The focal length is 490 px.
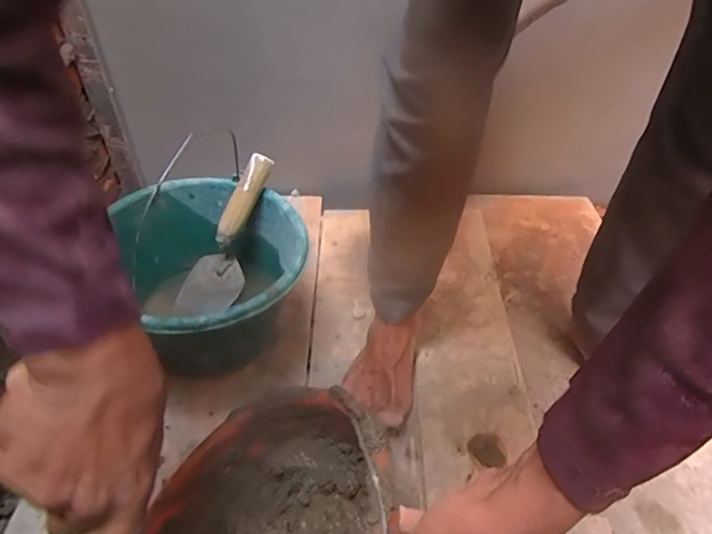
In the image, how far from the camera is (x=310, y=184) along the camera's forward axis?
0.949m

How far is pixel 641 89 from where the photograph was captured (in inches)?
33.28

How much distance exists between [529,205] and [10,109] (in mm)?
869

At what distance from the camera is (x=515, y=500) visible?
0.858 ft

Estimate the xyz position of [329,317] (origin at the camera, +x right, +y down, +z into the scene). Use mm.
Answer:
(-39, 77, 762)

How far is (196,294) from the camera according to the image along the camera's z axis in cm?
72.2

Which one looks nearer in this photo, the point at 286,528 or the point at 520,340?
the point at 286,528

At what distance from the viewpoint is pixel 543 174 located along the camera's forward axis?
0.944 metres

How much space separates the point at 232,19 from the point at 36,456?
26.68 inches

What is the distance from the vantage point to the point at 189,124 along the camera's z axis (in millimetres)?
808

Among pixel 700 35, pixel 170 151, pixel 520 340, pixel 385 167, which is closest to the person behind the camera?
pixel 700 35

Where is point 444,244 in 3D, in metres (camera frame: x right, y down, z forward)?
(0.114, -0.029, 0.618)

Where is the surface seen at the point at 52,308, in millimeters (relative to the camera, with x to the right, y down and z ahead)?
(-146, 20, 250)

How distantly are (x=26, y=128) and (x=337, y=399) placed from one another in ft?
0.960

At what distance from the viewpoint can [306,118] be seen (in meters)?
0.900

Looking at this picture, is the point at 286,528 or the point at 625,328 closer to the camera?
the point at 625,328

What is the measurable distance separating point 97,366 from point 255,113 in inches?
26.41

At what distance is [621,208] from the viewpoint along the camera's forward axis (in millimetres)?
545

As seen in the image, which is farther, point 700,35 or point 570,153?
point 570,153

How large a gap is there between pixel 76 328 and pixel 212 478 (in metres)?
0.275

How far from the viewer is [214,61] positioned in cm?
77.5

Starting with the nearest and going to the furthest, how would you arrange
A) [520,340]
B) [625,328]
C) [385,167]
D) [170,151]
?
1. [625,328]
2. [385,167]
3. [520,340]
4. [170,151]

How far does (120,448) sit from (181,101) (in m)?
0.625
